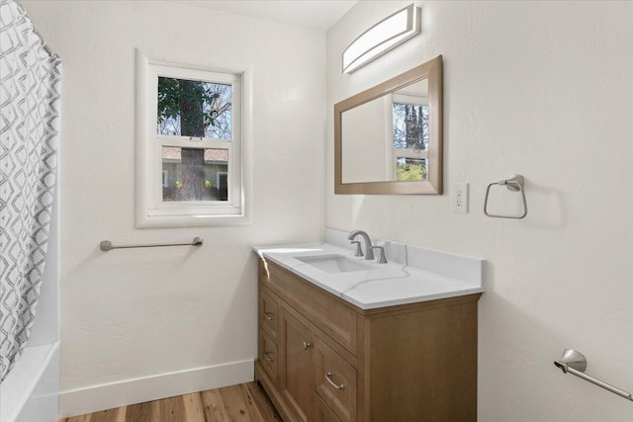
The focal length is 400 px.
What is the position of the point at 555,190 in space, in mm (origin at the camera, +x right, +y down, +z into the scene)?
(727, -63, 1207)

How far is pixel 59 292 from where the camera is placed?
2.08 meters

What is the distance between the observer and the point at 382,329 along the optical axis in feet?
4.22

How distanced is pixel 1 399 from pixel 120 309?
31.8 inches

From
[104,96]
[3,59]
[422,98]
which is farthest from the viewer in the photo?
[104,96]

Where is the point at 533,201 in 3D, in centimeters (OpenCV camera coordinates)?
(70, -3, 128)

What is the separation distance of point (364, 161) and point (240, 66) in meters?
0.98

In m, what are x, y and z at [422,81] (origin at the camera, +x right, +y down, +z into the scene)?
(0.47, -0.57, 1.74)

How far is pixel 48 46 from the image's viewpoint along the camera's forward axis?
190 cm

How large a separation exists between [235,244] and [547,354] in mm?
1722

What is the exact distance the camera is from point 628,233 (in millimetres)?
1026

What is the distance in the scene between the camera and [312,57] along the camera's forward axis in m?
2.62

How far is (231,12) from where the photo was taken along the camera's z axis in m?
2.38

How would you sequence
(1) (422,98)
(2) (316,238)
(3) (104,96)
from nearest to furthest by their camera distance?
(1) (422,98), (3) (104,96), (2) (316,238)

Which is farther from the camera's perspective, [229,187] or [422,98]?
[229,187]

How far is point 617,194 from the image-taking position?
1.05m

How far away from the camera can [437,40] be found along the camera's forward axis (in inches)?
65.6

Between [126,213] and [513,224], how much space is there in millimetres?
1922

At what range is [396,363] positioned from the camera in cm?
131

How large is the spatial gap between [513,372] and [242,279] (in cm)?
159

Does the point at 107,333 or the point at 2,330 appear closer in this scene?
the point at 2,330

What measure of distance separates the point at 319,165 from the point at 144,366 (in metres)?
1.60

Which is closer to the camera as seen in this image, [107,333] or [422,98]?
[422,98]
